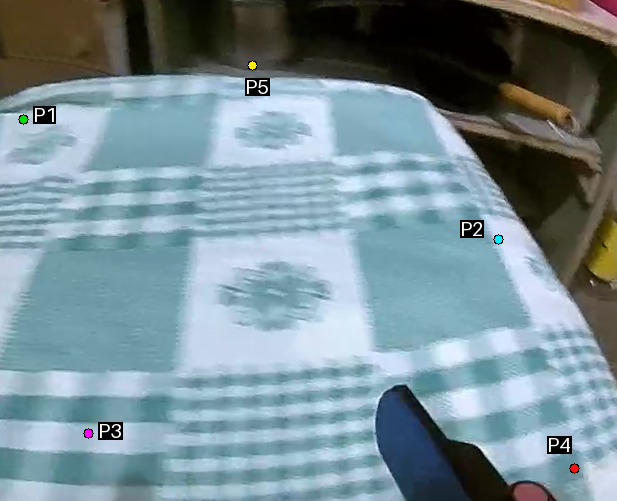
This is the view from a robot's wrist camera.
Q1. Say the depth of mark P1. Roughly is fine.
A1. 32 cm.

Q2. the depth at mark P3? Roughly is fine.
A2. 16 cm.

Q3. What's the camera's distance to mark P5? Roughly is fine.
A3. 78 cm.

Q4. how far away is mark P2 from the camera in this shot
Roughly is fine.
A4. 27 cm.

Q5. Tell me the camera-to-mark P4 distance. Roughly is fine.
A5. 17 cm.

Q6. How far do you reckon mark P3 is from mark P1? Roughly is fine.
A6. 26 cm.

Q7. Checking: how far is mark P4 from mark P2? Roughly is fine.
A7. 13 cm.

